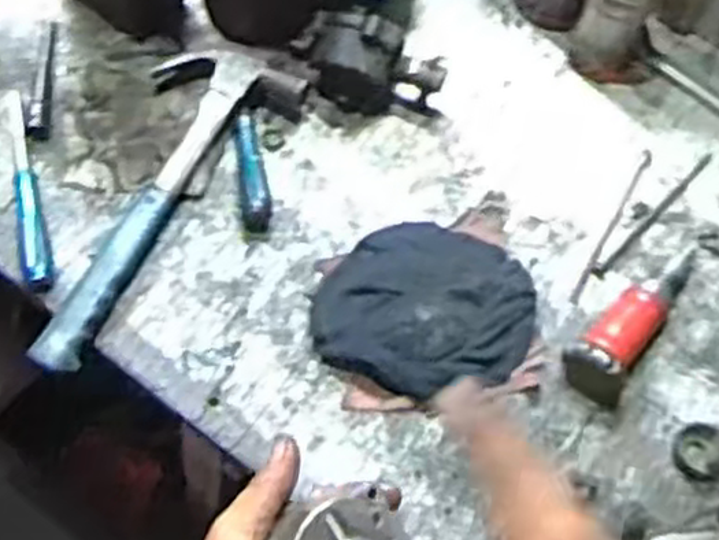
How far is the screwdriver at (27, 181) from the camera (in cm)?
85.0
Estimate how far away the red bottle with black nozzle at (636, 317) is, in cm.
78.2
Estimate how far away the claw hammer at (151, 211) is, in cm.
83.6
